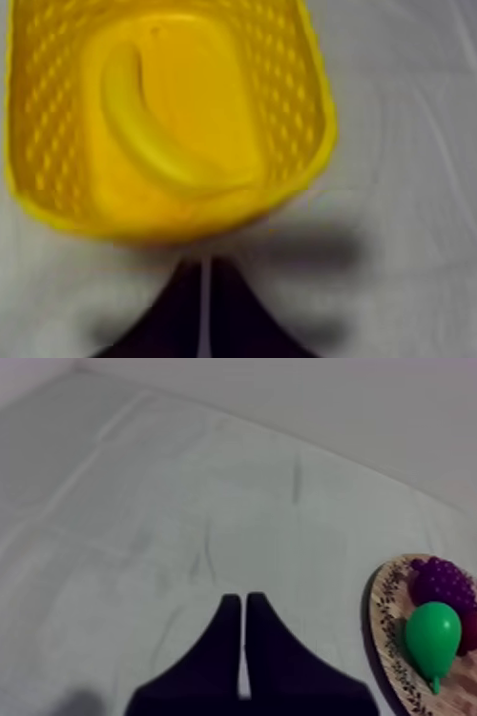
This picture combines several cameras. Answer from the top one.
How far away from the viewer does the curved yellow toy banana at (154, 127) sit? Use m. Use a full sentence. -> Looking through the camera, the curved yellow toy banana at (154, 127) is about 0.331 metres away.
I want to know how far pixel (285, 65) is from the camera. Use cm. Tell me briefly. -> Pixel (285, 65) sits 30.1 centimetres from the camera.
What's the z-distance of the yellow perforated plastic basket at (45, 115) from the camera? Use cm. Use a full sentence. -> Along the camera's viewing axis, the yellow perforated plastic basket at (45, 115) is 27.8 centimetres out.
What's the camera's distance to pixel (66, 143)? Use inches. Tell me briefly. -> Pixel (66, 143) is at a depth of 11.9 inches.
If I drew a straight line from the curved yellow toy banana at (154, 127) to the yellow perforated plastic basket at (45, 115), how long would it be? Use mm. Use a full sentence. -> The direct distance between the curved yellow toy banana at (154, 127) and the yellow perforated plastic basket at (45, 115) works out to 81 millimetres.
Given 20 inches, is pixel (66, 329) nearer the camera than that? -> yes
